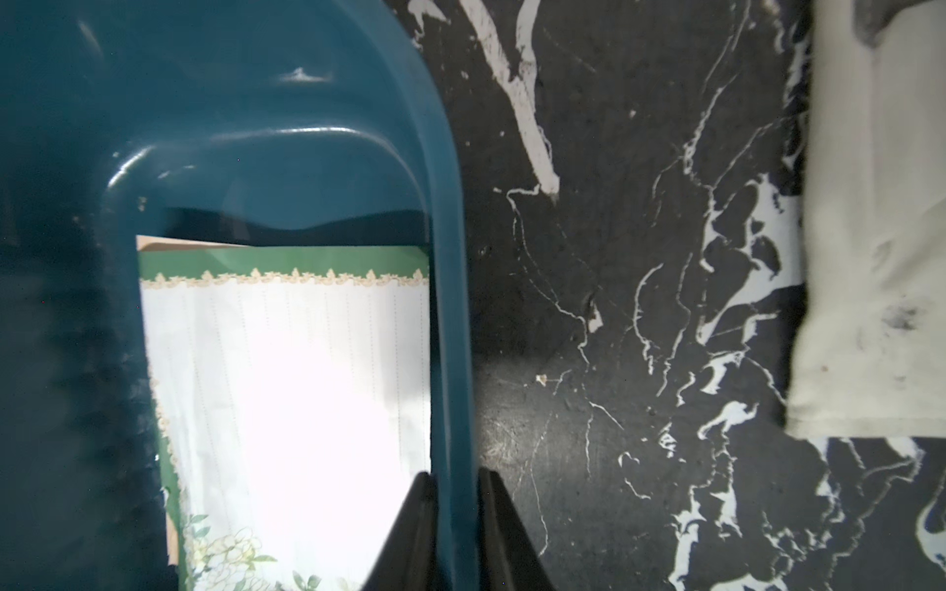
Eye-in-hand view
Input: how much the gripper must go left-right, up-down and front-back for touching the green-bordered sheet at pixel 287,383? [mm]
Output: 65 millimetres to the left, 6 millimetres up and 35 millimetres forward.
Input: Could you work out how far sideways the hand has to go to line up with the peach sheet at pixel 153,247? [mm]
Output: 110 millimetres to the left.
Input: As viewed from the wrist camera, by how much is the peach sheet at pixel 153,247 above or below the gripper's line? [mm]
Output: 51 millimetres up.
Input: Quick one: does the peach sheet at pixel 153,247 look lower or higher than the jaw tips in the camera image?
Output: Higher.
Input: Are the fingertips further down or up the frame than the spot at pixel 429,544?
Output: Up.
